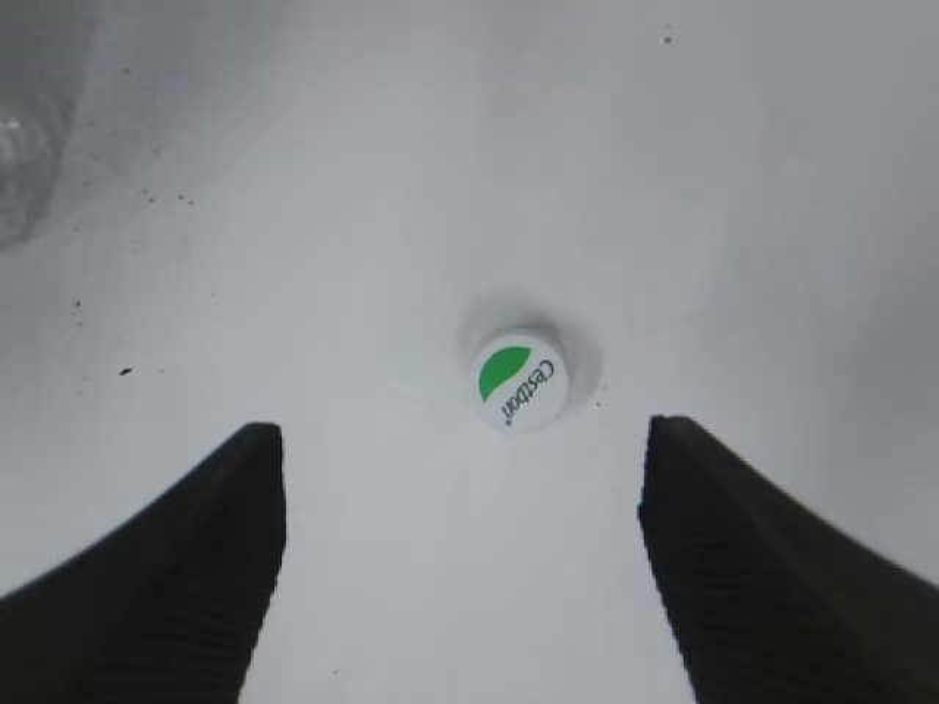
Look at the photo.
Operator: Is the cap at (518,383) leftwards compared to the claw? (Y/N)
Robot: N
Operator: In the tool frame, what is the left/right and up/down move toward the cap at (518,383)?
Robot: 0.7 inches right; 1.1 inches down
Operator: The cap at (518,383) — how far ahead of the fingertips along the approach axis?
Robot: 3.2 inches
